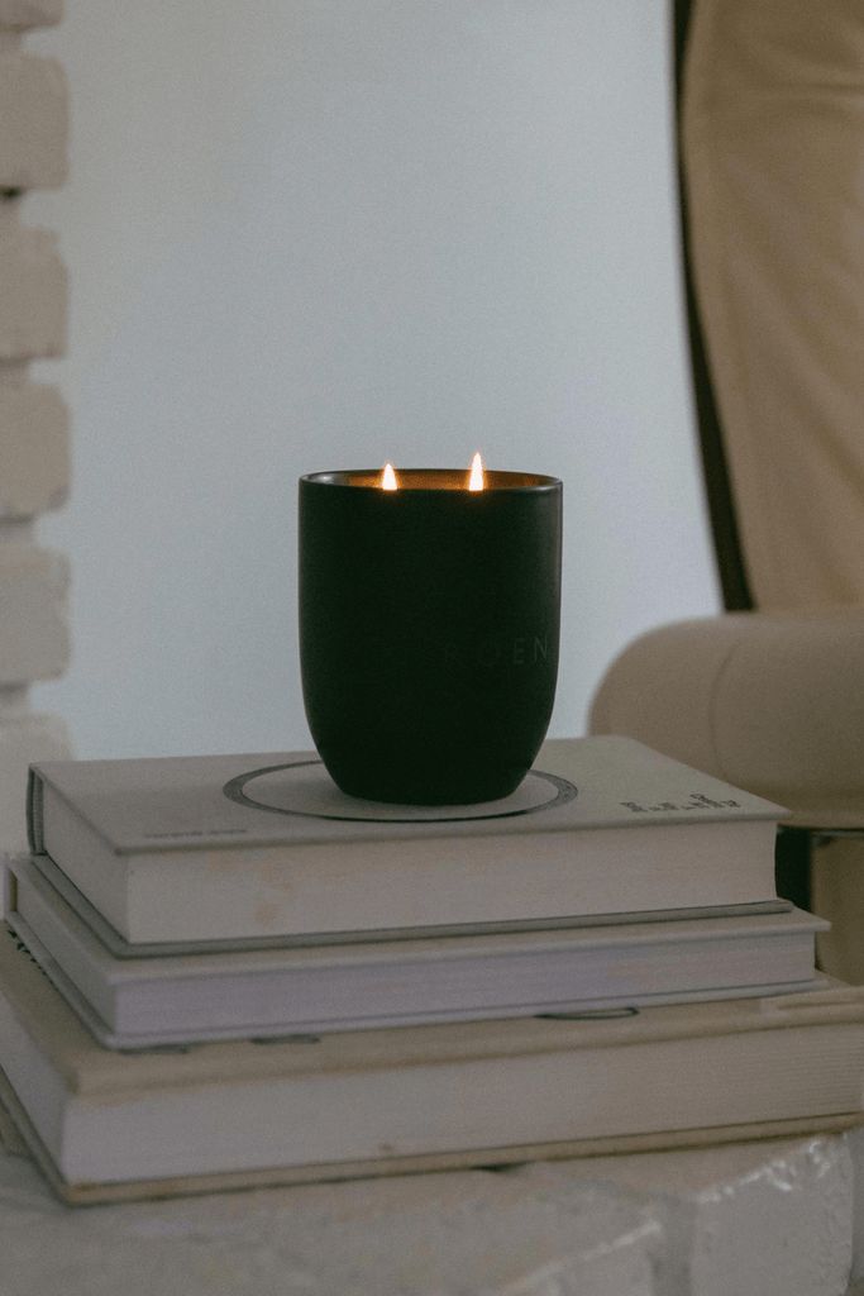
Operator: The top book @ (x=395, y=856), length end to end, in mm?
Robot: 234
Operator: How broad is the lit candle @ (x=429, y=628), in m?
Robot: 0.082
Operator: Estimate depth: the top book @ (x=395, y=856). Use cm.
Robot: 72.7
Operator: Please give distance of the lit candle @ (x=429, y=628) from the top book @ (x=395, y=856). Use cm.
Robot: 7.7
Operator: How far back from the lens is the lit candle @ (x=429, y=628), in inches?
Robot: 29.7
